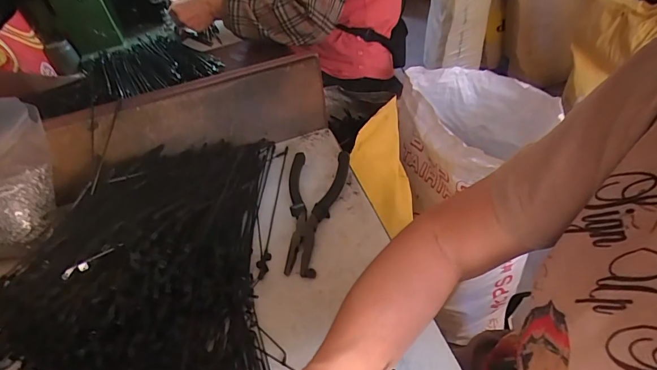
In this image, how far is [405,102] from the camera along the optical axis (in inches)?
34.62

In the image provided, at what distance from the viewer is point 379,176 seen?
64.6 centimetres

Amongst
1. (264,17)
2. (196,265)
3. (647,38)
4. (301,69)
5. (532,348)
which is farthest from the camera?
(647,38)

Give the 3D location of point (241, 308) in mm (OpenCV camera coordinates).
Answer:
(-86, 122, 383)

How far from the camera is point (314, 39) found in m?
0.805

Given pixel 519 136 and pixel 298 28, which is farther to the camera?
pixel 519 136

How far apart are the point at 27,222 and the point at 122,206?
4.29 inches

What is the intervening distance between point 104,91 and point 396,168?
537mm

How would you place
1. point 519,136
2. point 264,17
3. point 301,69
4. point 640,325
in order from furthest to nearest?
1. point 519,136
2. point 264,17
3. point 301,69
4. point 640,325

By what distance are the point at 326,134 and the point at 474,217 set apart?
310 millimetres

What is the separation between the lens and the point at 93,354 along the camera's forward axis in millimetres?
342

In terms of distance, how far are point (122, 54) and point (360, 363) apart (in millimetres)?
750

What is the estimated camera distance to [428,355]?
0.333 meters

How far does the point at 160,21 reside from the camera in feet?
3.009

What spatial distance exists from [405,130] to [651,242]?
0.730 metres

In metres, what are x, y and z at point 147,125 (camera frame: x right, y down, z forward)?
(-0.233, -0.076, 0.500)

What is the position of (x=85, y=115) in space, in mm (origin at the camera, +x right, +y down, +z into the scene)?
(-296, -85, 474)

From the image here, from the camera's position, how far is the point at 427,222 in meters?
0.338

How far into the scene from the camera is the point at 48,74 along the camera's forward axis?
803 mm

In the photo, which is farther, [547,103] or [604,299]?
[547,103]

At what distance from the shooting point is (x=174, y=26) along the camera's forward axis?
0.876 m

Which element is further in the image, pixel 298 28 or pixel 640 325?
pixel 298 28
